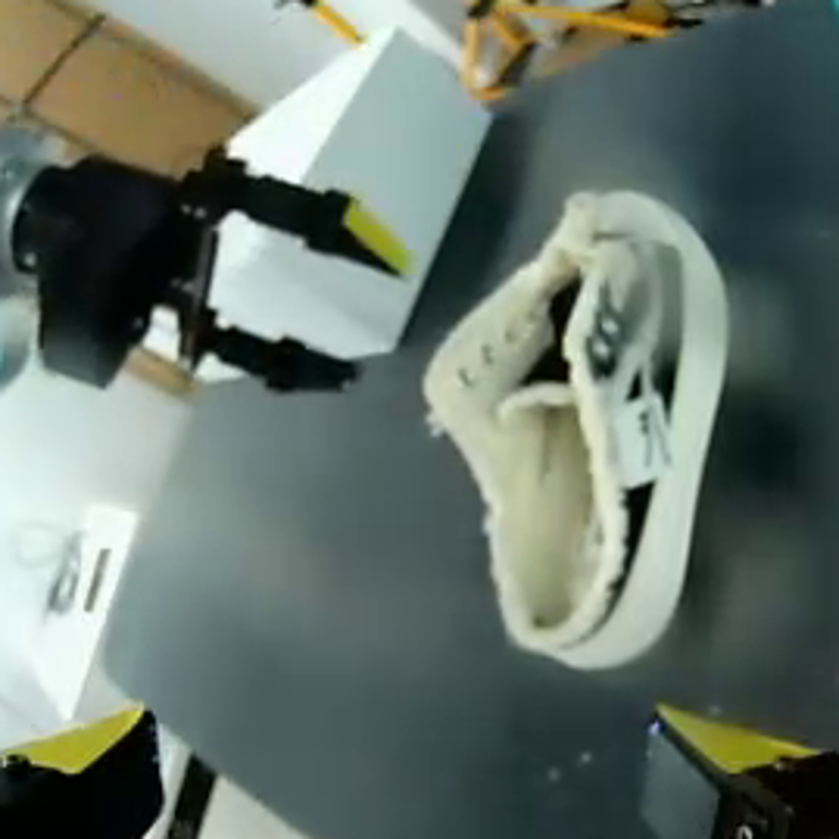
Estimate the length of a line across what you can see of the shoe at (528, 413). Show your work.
Real span ≈ 13.5 cm
Edge pixels: (425, 393), (706, 450)
Apparent span = √((706 - 425)² + (450 - 393)²) = 287 px
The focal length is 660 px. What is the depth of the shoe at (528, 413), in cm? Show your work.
Distance from the camera = focal length · real span / apparent span = 660 · 13.5 / 287 = 31.0 cm
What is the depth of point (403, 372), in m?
0.509
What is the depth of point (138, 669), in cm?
64.8
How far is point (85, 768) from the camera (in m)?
0.084
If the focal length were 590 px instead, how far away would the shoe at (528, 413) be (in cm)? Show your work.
Distance from the camera = focal length · real span / apparent span = 590 · 13.5 / 287 = 27.8 cm
